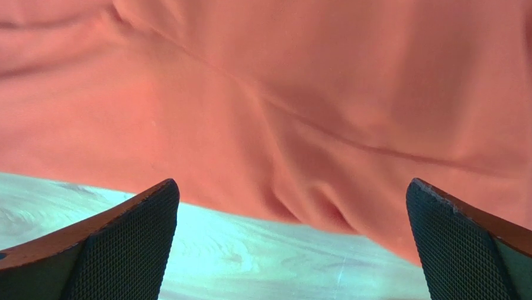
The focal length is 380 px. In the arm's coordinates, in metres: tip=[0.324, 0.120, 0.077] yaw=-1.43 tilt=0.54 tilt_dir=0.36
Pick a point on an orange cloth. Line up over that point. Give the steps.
Orange cloth: pixel (292, 66)
Going straight down, the gripper lands at: (311, 131)
Offset right in the picture: about -0.010 m
Offset up in the picture: about 0.036 m
Picture right, in the arm's axes = (cos(yaw), sin(yaw)) = (cos(-1.43), sin(-1.43)) = (0.140, -0.990)
Picture up, in the arm's axes = (-sin(yaw), cos(yaw)) = (0.990, 0.140)
Move = offset right * picture right + offset up * picture up = -0.010 * (0.140, -0.990) + 0.036 * (0.990, 0.140) = (0.034, 0.015) m
New position = tip + move = (0.324, 0.120) + (0.034, 0.015) = (0.358, 0.135) m
Length of the move = sqrt(0.034^2 + 0.015^2) = 0.037 m
Lined up before moving (within 0.02 m)? 0.037 >= 0.02, so no
